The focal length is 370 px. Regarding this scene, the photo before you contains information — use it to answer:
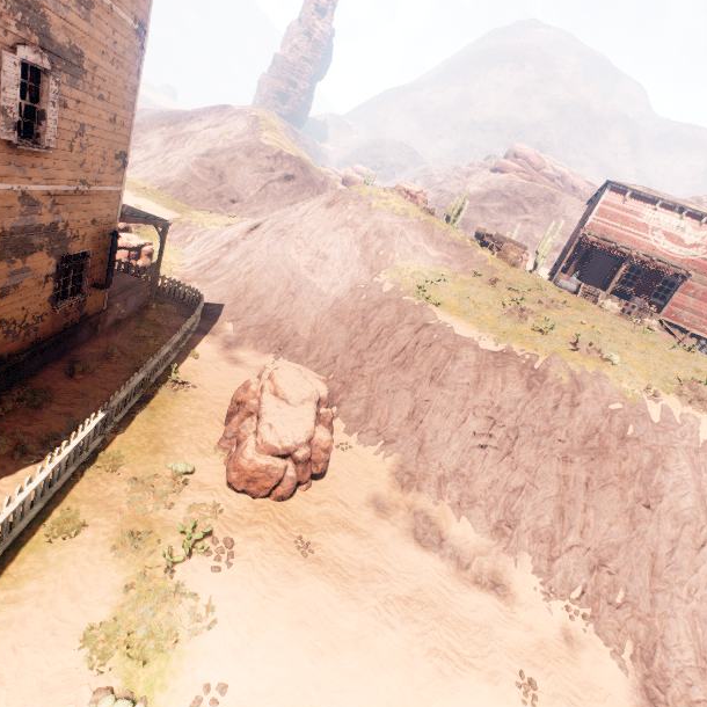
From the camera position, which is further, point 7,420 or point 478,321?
point 478,321

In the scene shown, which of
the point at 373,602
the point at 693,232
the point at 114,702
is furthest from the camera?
the point at 693,232

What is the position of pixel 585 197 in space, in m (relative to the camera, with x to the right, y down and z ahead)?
(39.15, -26.32, 61.87)

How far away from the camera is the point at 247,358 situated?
15378 mm

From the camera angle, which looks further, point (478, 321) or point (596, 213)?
point (596, 213)

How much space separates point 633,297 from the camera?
22953 mm

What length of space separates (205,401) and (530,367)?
10927 millimetres

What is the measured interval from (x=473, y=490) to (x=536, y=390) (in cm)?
390

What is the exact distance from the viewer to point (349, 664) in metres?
6.69

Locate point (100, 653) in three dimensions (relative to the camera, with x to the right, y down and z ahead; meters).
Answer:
(-3.76, 4.44, 5.57)

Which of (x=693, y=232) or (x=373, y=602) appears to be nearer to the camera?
(x=373, y=602)

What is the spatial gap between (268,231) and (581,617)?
72.5 ft

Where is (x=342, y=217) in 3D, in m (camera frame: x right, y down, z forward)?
(-0.56, -7.03, 19.07)

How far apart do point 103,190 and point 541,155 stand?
7257 centimetres

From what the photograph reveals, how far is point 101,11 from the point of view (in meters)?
8.04

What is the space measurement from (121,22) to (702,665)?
66.9 feet

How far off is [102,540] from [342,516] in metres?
5.24

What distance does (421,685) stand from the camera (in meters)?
6.82

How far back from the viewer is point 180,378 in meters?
12.4

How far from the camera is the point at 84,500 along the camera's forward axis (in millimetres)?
7527

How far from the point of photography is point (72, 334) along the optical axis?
1145 cm

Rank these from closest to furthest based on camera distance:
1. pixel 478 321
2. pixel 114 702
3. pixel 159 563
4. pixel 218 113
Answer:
1. pixel 114 702
2. pixel 159 563
3. pixel 478 321
4. pixel 218 113

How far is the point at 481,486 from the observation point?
1175cm
